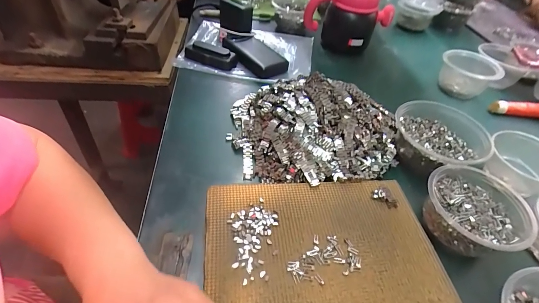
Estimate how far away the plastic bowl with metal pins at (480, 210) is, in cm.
36.7
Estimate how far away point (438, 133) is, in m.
0.425
